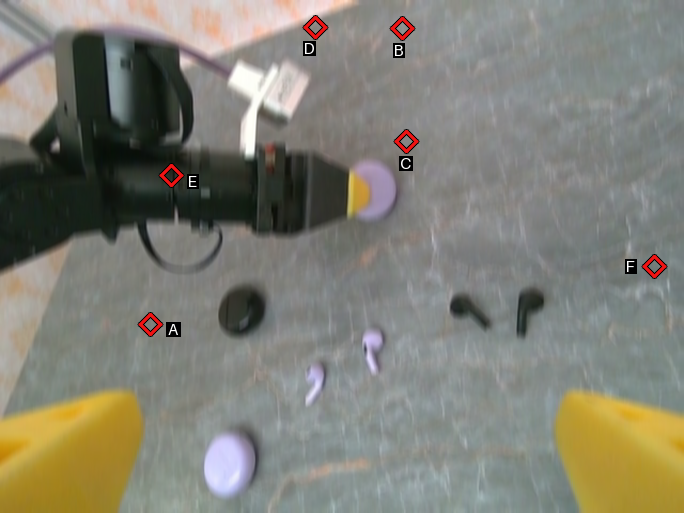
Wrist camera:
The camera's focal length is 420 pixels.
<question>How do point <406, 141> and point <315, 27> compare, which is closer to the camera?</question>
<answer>point <406, 141></answer>
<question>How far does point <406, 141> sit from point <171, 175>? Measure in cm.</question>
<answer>about 22.1 centimeters</answer>
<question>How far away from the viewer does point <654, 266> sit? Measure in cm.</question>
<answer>about 26.5 centimeters</answer>
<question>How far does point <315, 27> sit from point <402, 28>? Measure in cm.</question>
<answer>about 14.0 centimeters</answer>
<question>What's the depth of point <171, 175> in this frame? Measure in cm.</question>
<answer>about 27.5 centimeters</answer>
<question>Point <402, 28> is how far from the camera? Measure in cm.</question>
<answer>about 46.2 centimeters</answer>
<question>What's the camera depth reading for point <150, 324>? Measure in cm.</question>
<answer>about 49.3 centimeters</answer>
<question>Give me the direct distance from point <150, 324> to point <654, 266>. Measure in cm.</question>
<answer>about 49.3 centimeters</answer>
